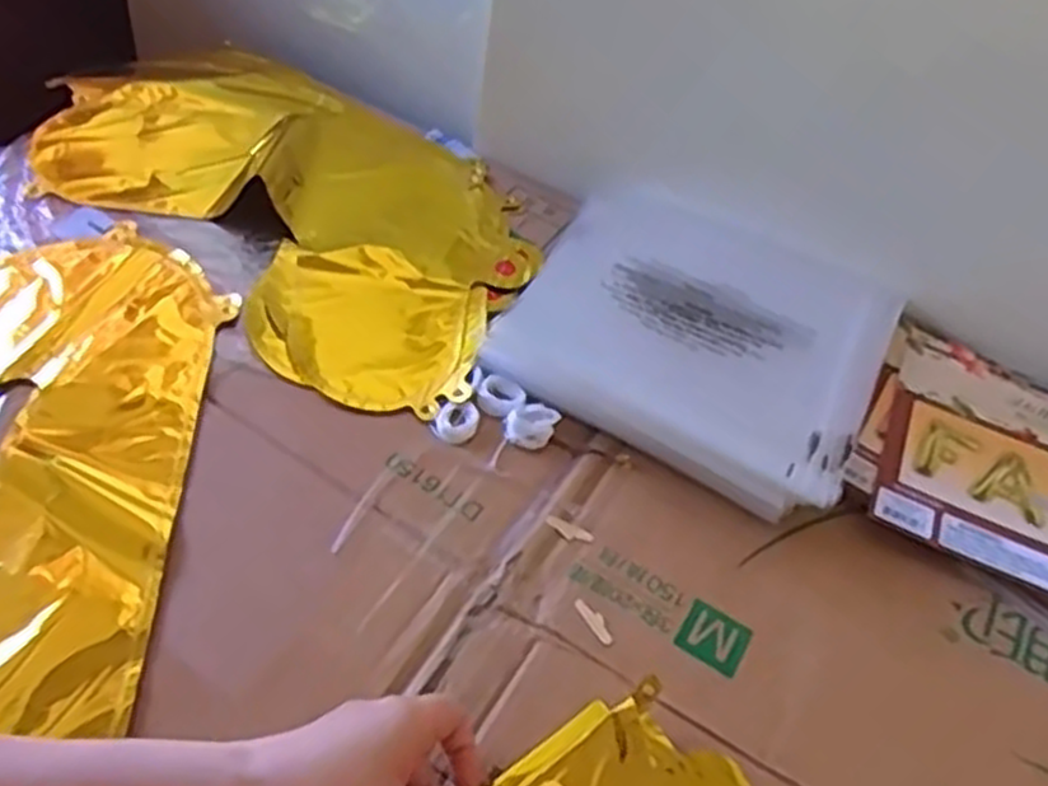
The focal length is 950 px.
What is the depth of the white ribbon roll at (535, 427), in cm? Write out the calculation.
Edge pixels: (503, 420), (560, 420)
Real size ≈ 3.4 cm
Size in pixels = 560 - 503 = 57 px
Depth = focal length * real size / size in pixels = 950 * 3.4 / 57 = 56.7 cm
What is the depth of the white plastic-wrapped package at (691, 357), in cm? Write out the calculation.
Edge pixels: (493, 322), (841, 497)
Real size ≈ 25.2 cm
Size in pixels = sqrt((841 - 493)^2 + (497 - 322)^2) = 390 px
Depth = focal length * real size / size in pixels = 950 * 25.2 / 390 = 61.4 cm
